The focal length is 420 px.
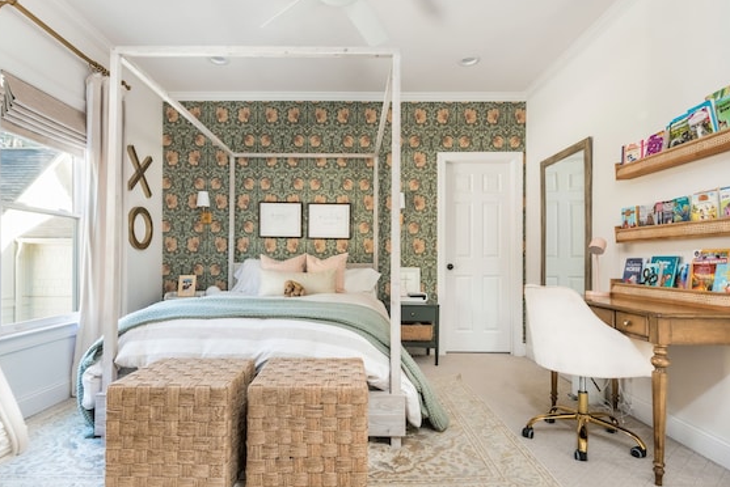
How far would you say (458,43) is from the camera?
3.32 metres

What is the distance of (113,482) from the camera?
1620mm

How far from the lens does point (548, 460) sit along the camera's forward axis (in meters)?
2.04

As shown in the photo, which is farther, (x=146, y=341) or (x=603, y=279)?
(x=603, y=279)

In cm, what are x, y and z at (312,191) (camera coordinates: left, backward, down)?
(54, -430, -52)

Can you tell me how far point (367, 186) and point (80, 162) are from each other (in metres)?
2.46

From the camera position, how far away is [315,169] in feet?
14.1

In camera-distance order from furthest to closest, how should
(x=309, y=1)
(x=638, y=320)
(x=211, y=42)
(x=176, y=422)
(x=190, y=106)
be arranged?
1. (x=190, y=106)
2. (x=211, y=42)
3. (x=309, y=1)
4. (x=638, y=320)
5. (x=176, y=422)

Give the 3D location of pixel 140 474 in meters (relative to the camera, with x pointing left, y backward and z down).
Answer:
(0.88, -1.62, 0.91)

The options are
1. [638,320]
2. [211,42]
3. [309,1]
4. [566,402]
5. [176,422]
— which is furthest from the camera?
[211,42]

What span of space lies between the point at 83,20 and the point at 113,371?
253cm

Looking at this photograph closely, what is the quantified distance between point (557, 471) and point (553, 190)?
2.52 m

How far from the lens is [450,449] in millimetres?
2123

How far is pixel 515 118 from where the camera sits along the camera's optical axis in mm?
4373

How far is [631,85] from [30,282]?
413 cm

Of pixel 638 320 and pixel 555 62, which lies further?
pixel 555 62

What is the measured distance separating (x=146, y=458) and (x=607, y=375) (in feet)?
6.77

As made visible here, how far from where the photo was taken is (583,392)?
88.4 inches

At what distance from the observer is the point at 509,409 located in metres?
2.74

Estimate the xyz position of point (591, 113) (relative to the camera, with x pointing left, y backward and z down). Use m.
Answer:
(-1.68, -3.19, -0.97)

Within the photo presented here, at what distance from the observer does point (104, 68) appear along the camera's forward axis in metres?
3.19

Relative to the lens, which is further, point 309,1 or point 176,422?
point 309,1

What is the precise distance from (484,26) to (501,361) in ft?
9.44
